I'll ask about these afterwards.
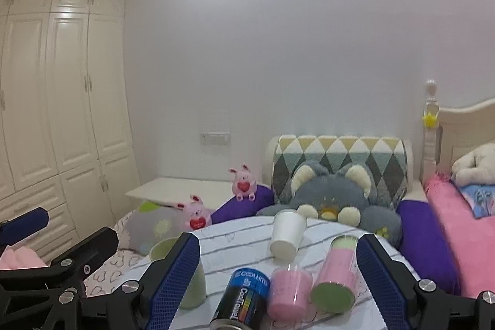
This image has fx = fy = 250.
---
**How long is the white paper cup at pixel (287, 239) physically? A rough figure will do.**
11 cm.

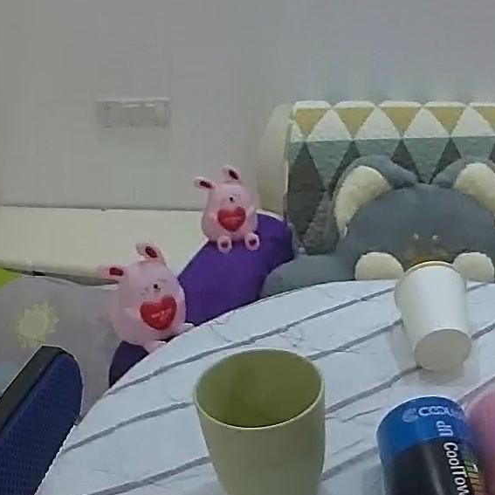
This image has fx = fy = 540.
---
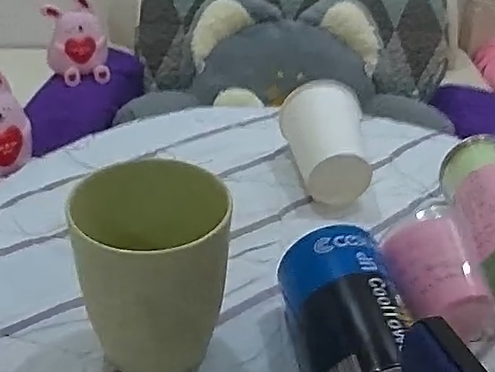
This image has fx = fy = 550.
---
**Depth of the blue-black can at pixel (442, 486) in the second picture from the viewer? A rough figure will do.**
27 cm.

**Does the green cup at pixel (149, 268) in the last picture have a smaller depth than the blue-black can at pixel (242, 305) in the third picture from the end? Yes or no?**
Yes.

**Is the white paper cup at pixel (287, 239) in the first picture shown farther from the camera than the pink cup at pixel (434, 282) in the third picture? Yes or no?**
Yes.

